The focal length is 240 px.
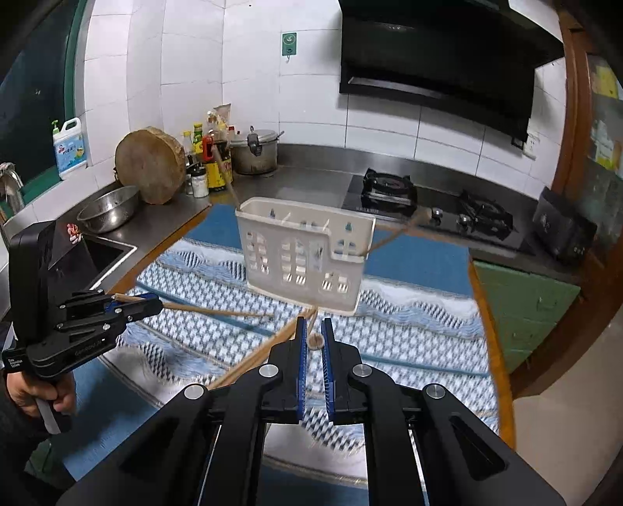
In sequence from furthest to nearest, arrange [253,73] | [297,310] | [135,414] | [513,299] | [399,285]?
[253,73], [513,299], [399,285], [297,310], [135,414]

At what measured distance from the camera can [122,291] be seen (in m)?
0.39

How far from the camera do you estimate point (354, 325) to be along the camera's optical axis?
0.35 meters

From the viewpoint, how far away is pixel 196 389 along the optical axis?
6.7cm

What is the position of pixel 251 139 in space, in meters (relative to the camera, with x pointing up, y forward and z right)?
(0.487, 0.824, -0.227)

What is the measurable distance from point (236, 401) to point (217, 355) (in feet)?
0.91

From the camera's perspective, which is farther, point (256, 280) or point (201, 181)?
point (201, 181)

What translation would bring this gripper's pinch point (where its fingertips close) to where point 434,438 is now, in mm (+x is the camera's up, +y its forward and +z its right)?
(-13, -80, 35)

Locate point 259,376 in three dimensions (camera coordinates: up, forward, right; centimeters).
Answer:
(-3.9, 7.5, -1.7)

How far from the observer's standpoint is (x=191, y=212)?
70.1cm

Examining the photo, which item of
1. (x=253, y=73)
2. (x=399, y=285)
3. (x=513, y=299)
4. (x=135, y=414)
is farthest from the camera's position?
(x=253, y=73)

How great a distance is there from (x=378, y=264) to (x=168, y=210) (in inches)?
27.89

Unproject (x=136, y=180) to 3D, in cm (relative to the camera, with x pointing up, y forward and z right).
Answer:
(33.1, 71.3, -67.5)

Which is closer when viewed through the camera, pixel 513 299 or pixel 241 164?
pixel 513 299

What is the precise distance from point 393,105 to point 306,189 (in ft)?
1.85

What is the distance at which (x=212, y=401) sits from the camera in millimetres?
68

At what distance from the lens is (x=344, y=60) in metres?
0.71

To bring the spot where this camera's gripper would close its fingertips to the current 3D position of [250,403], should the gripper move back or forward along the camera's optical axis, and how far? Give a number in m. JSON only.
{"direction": "back", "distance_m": 0.066}

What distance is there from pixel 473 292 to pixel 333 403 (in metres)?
0.47

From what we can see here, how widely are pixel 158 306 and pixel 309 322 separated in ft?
0.72

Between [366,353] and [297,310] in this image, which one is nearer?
[366,353]

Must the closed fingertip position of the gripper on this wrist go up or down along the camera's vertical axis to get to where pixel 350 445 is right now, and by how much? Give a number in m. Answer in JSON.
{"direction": "down", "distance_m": 0.166}

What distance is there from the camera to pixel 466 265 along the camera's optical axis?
455 millimetres

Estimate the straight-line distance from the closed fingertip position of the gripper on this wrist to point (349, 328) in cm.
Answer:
22.9

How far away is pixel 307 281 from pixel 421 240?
0.31m

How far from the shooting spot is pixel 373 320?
0.35 meters

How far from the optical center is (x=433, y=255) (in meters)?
0.48
